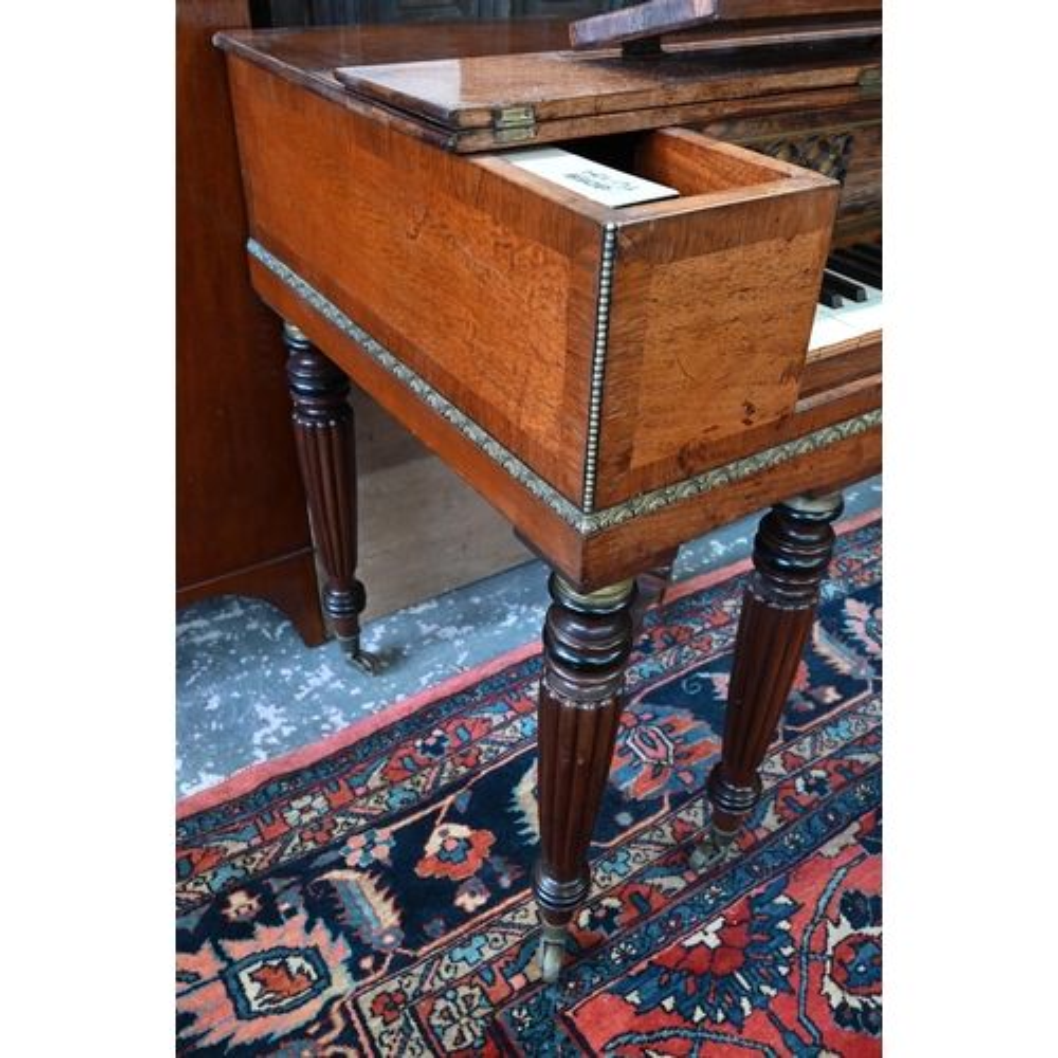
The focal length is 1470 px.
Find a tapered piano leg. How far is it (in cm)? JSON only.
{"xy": [576, 743], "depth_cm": 173.2}
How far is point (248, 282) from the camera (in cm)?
222.9
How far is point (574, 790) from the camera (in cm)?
178.7
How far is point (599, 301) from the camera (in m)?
1.370
